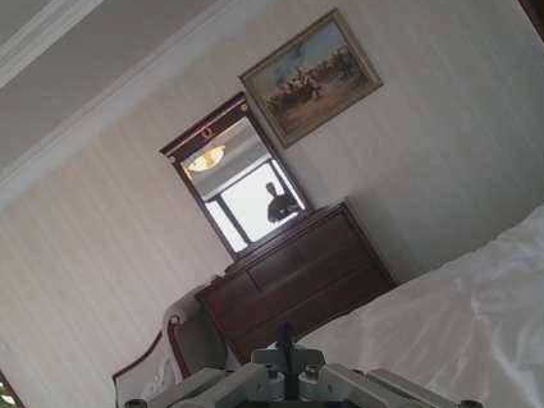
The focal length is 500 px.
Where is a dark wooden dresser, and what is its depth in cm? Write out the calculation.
Location: (319, 270)
Endpoints: (220, 331), (367, 241)
Apparent span = √((367 - 220)² + (331 - 241)²) = 172 px
Physical span ≈ 113.1 cm
Distance from the camera = focal length × physical span / apparent span = 500 × 113.1 / 172 = 328.8 cm
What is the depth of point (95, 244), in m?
3.955
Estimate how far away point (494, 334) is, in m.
0.964
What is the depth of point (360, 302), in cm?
310.2
